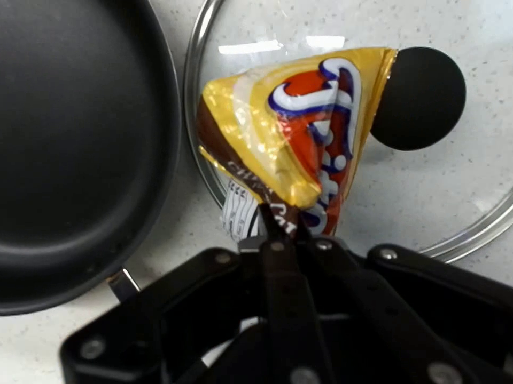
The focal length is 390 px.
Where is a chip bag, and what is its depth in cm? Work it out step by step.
Position in the image: (286, 113)
Endpoints: (202, 93), (362, 149)
Apparent size = √((362 − 202)² + (149 − 93)²) = 170 px
Actual size ≈ 6.9 cm
Depth = focal length × actual size / apparent size = 390 × 6.9 / 170 = 15.8 cm
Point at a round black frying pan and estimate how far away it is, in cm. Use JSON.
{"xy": [22, 104], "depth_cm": 29.0}
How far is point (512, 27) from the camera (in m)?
0.277
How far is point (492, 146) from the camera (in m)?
0.295
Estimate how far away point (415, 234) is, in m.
0.313
